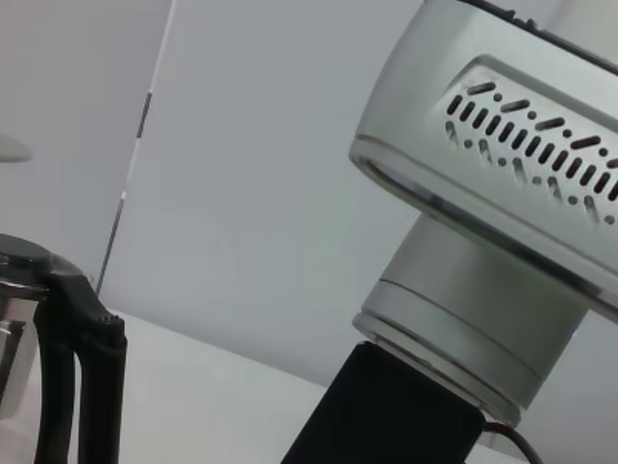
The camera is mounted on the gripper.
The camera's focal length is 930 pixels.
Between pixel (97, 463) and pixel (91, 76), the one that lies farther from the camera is pixel (91, 76).
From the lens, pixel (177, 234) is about 870 millimeters away.
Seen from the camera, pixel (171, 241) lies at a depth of 871 millimeters.
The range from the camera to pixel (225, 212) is 861 millimeters.
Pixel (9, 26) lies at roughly 650 millimeters from the camera.
